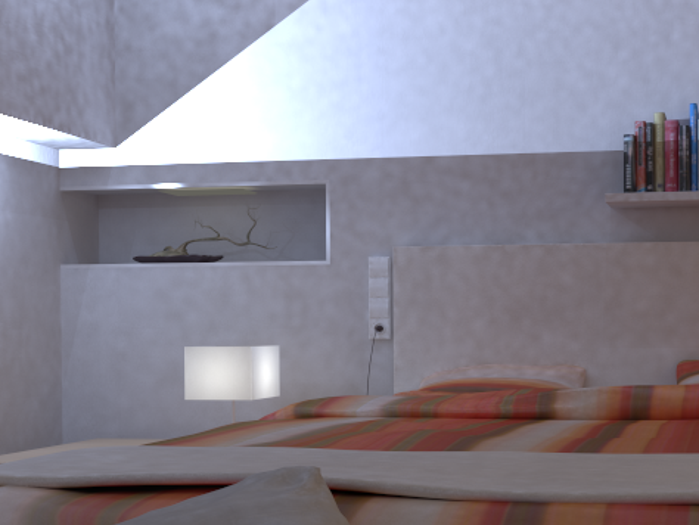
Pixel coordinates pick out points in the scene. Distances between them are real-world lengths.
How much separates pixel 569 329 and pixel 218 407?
51.6 inches

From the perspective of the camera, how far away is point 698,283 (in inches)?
165

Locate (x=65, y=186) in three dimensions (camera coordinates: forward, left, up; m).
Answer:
(4.95, 1.03, 0.27)

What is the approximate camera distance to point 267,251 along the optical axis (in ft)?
16.5

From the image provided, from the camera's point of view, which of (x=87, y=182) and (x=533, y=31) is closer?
(x=533, y=31)

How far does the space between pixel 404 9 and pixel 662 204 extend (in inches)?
44.9

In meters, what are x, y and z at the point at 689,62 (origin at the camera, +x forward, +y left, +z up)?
(4.32, -1.13, 0.67)

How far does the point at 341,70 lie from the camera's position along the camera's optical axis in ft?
15.3

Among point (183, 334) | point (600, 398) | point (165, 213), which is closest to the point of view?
point (600, 398)

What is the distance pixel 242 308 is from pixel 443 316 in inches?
30.1

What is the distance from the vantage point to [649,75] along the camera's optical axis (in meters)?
4.36

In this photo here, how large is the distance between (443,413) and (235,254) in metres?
1.89

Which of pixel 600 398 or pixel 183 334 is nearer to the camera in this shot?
pixel 600 398

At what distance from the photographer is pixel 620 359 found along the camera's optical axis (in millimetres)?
4240

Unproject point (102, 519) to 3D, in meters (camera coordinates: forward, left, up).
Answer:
(1.66, 0.31, -0.32)

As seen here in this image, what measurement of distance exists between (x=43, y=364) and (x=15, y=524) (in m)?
3.19

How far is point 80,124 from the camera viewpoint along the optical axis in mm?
4646

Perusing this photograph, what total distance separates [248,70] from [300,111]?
24 centimetres

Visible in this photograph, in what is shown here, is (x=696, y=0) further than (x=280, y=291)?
No

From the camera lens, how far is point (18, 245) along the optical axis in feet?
15.3

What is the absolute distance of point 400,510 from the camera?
1.61 metres

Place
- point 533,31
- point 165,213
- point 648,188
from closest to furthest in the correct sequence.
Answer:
point 648,188, point 533,31, point 165,213

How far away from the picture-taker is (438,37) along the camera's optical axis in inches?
180
